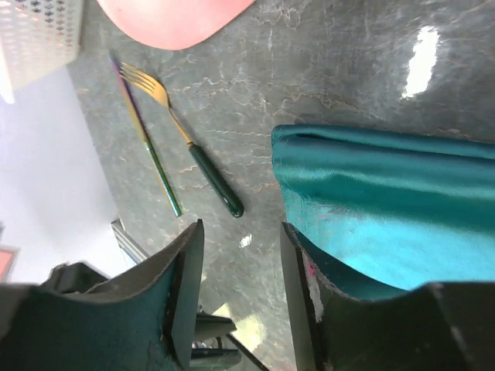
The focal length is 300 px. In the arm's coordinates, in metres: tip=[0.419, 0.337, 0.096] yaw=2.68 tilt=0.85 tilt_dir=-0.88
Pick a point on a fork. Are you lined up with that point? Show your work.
Fork: pixel (209, 168)
Where the gripper would land if lowered straight down: (315, 181)
Offset right in the picture: about -0.124 m
Offset up in the picture: about -0.043 m (measured in the arm's xy plane; from this camera angle, the point appears above the landing spot)
Picture right, in the arm's axes = (cos(yaw), sin(yaw)) = (cos(2.68), sin(2.68)) = (-0.895, 0.445)
Picture up, in the arm's axes = (-sin(yaw), cos(yaw)) = (-0.445, -0.895)
Move = offset right * picture right + offset up * picture up = -0.124 * (-0.895, 0.445) + (-0.043) * (-0.445, -0.895) = (0.130, -0.017) m
Target = tip + move = (0.419, 0.337) + (0.130, -0.017) = (0.549, 0.320) m
Distance to move = sqrt(0.130^2 + (-0.017)^2) = 0.131 m
Lined up (within 0.02 m)? 0.131 >= 0.02, so no
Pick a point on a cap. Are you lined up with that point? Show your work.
Cap: pixel (174, 19)
Where the gripper would land if lowered straight down: (315, 181)
Offset right in the picture: about -0.137 m
Offset up in the picture: about 0.084 m
Picture right, in the arm's axes = (cos(yaw), sin(yaw)) = (cos(2.68), sin(2.68)) = (-0.895, 0.445)
Picture up, in the arm's axes = (-sin(yaw), cos(yaw)) = (-0.445, -0.895)
Move = offset right * picture right + offset up * picture up = -0.137 * (-0.895, 0.445) + 0.084 * (-0.445, -0.895) = (0.085, -0.136) m
Target = tip + move = (0.419, 0.337) + (0.085, -0.136) = (0.504, 0.201) m
Distance to move = sqrt(0.085^2 + (-0.136)^2) = 0.160 m
Lined up (within 0.02 m)? 0.160 >= 0.02, so no
